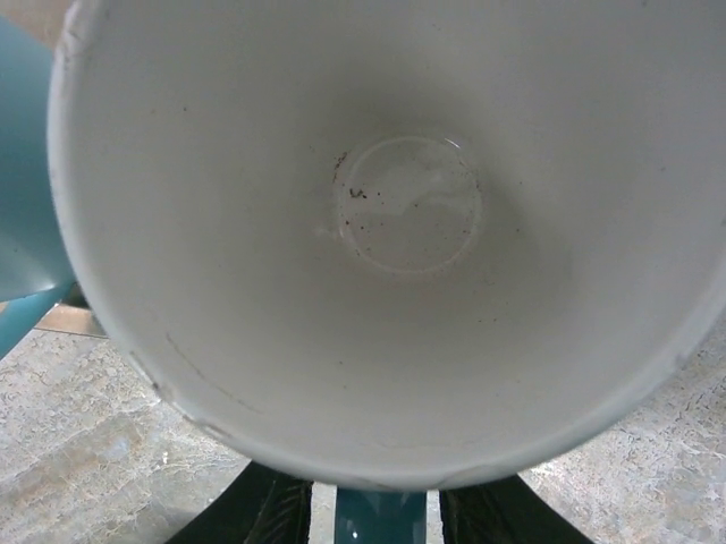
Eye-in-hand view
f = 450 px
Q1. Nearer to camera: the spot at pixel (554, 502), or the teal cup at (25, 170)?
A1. It looks like the teal cup at (25, 170) is nearer.

